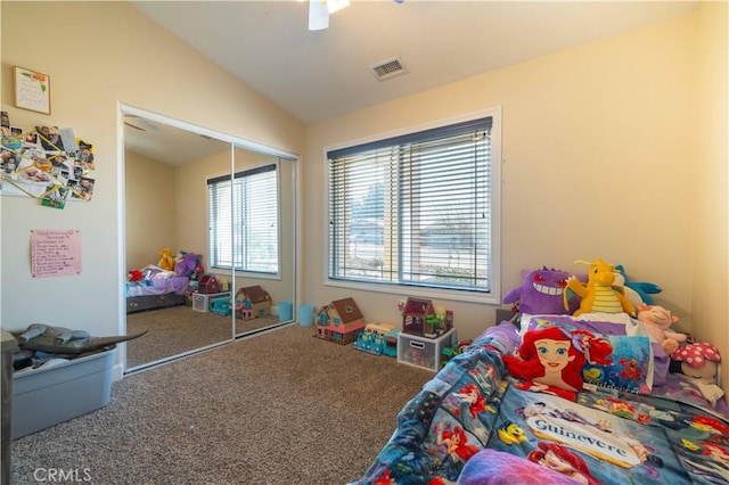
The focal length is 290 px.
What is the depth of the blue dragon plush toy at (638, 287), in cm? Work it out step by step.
Edges: (615, 267), (661, 292)
Physical size ≈ 32.7 cm
Apparent size = sqrt((661 - 615)^2 + (292 - 267)^2) = 52 px
Depth = focal length * physical size / apparent size = 290 * 32.7 / 52 = 182.4 cm
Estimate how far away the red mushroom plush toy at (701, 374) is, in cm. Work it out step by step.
Edges: (675, 349), (723, 396)
Physical size ≈ 33.2 cm
Apparent size = sqrt((723 - 675)^2 + (396 - 349)^2) = 67 px
Depth = focal length * physical size / apparent size = 290 * 33.2 / 67 = 143.7 cm
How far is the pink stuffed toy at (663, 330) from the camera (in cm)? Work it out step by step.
Edges: (641, 305), (679, 348)
Physical size ≈ 31.2 cm
Apparent size = sqrt((679 - 641)^2 + (348 - 305)^2) = 57 px
Depth = focal length * physical size / apparent size = 290 * 31.2 / 57 = 158.7 cm
